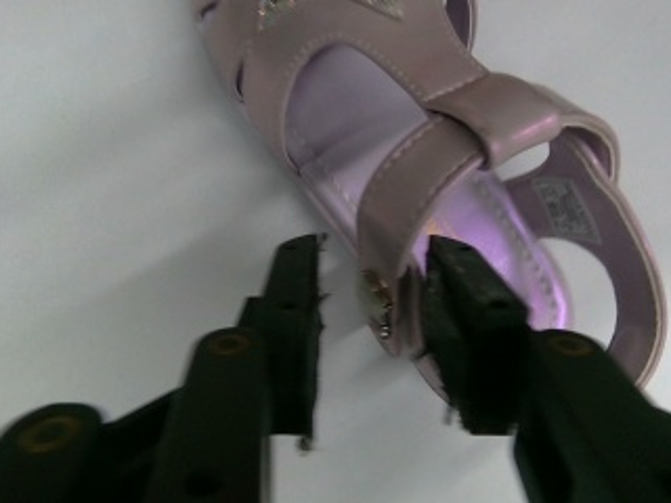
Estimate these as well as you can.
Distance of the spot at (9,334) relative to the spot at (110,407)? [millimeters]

38 mm

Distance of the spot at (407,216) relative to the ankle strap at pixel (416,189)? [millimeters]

5 mm

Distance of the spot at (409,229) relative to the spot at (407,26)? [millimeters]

40 mm

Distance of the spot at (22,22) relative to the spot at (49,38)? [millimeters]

9 mm

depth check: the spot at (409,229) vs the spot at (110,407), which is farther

the spot at (110,407)

